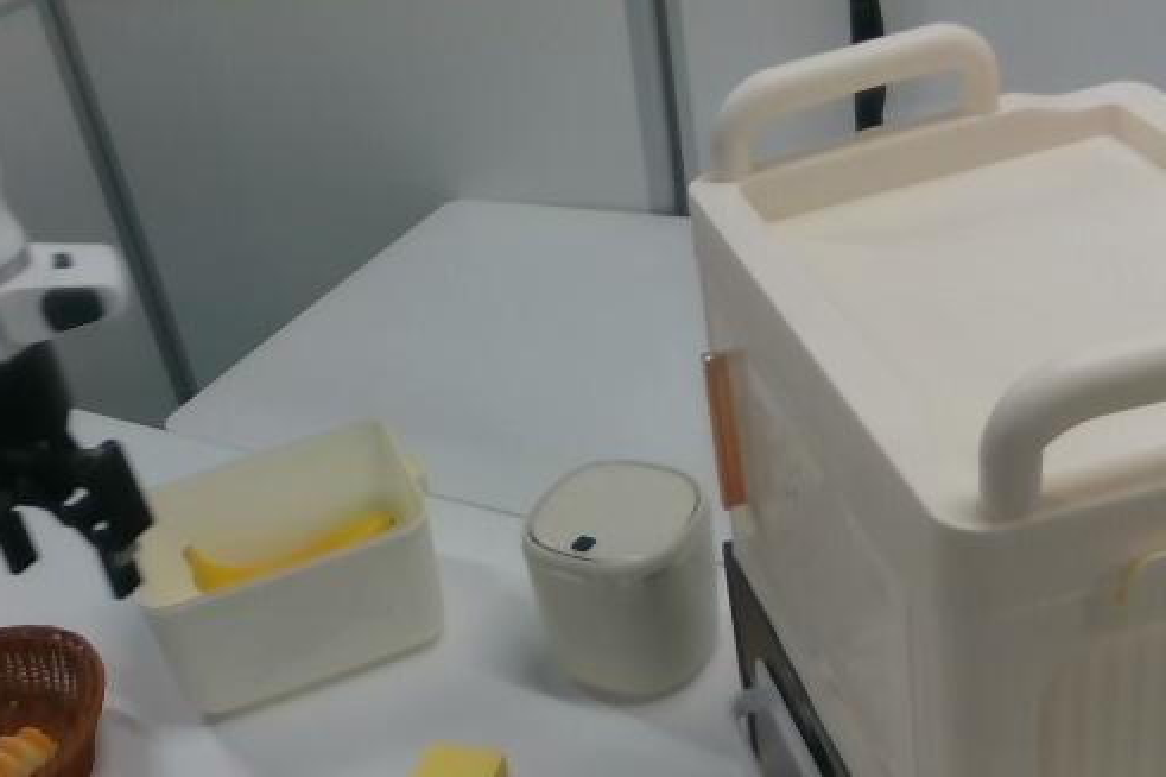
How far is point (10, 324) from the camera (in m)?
0.775
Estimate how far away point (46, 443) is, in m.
0.821
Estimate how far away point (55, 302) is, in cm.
78.2
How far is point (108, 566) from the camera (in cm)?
85.6
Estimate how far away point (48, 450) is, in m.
0.823
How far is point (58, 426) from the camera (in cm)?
82.6
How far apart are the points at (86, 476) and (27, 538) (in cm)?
13.5
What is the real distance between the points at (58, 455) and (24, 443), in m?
0.024
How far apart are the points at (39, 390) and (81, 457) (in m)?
0.044
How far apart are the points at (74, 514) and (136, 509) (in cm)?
3.6
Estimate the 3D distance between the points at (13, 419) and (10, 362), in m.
0.036
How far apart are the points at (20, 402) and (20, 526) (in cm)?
13.9
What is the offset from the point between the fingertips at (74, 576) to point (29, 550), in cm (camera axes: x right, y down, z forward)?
-3.4, -1.5, 2.3
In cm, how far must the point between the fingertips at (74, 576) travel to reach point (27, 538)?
4.7
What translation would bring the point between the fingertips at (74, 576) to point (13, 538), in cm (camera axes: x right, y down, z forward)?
-4.2, -2.3, 1.0
